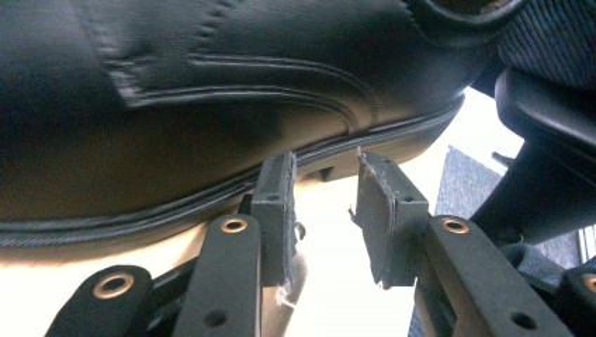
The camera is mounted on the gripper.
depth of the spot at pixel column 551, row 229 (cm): 28
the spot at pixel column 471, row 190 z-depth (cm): 100
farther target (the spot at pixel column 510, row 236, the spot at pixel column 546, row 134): spot at pixel column 510, row 236
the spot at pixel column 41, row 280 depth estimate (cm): 10
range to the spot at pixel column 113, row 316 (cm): 5
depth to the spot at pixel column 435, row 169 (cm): 18
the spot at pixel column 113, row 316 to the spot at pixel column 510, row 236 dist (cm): 36
